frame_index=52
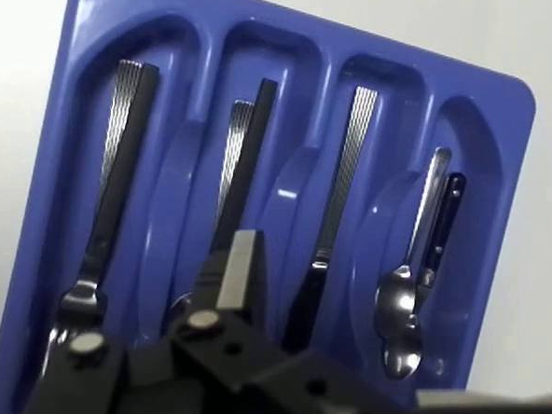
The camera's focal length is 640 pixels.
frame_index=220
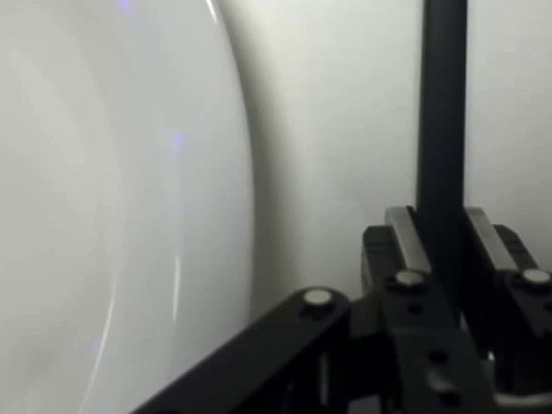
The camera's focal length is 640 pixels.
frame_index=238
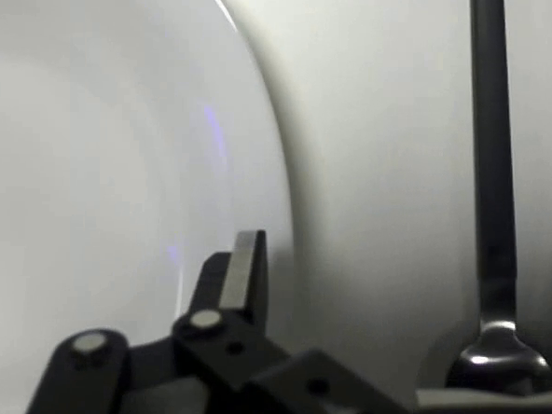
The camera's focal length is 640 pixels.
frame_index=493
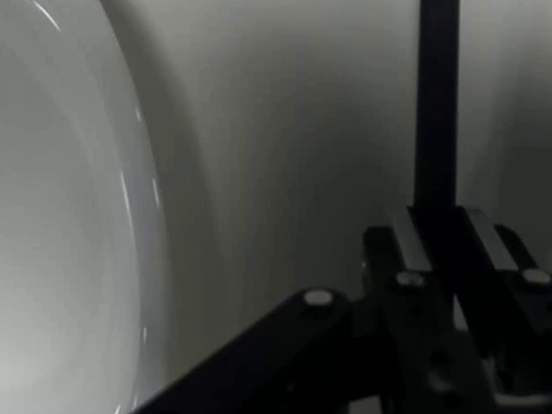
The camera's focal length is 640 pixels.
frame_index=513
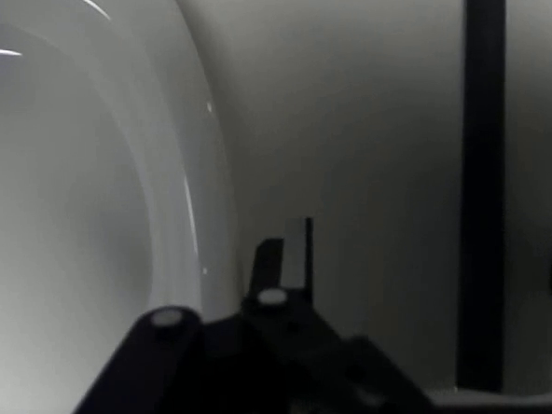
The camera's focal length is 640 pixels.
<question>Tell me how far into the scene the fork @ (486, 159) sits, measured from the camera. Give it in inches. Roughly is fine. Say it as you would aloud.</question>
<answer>six inches</answer>
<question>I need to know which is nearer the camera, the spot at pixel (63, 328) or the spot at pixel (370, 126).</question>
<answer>the spot at pixel (370, 126)</answer>
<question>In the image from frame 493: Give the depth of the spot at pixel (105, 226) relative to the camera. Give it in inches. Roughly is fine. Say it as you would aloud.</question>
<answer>eight inches</answer>
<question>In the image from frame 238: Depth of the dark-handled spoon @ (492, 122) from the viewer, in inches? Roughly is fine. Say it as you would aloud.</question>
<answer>eight inches</answer>
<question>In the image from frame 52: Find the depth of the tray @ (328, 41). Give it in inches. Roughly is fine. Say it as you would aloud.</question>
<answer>fourteen inches</answer>
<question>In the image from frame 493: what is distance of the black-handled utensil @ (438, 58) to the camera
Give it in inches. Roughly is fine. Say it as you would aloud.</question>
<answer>six inches</answer>
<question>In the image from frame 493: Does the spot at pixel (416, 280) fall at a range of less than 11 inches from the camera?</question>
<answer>yep</answer>
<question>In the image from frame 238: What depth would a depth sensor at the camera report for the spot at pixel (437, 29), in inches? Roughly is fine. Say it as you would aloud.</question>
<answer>eight inches</answer>
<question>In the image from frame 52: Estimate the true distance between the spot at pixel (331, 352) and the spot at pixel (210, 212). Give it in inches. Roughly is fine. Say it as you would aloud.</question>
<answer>five inches</answer>
